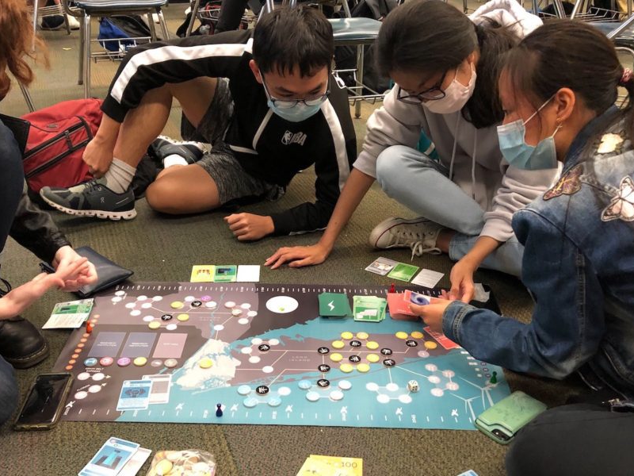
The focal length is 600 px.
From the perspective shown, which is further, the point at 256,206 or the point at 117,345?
the point at 256,206

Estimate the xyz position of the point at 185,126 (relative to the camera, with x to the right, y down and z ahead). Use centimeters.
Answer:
(-46, -39, 206)

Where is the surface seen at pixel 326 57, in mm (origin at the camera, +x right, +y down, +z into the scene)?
(24, -448, 1485)

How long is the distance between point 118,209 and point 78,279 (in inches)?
26.8

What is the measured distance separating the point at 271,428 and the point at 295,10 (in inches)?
40.2

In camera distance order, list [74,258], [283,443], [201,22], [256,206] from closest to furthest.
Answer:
1. [283,443]
2. [74,258]
3. [256,206]
4. [201,22]

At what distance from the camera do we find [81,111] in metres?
1.98

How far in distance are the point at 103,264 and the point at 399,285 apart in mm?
736

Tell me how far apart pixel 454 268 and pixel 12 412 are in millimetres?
946

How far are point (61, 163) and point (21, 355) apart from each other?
846 millimetres

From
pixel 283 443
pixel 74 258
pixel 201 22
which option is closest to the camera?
pixel 283 443

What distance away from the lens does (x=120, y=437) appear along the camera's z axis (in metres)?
1.01

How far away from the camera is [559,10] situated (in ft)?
8.97

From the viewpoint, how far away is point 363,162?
1623mm

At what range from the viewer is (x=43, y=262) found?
150 cm

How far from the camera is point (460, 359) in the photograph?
1.21 metres

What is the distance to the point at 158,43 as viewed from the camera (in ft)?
5.68

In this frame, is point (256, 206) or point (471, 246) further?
point (256, 206)

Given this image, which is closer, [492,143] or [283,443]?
[283,443]

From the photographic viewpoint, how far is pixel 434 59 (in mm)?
1234

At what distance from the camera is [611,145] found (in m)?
0.88

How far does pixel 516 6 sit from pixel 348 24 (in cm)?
96

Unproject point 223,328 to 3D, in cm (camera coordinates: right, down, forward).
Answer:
(-20, 19, 127)
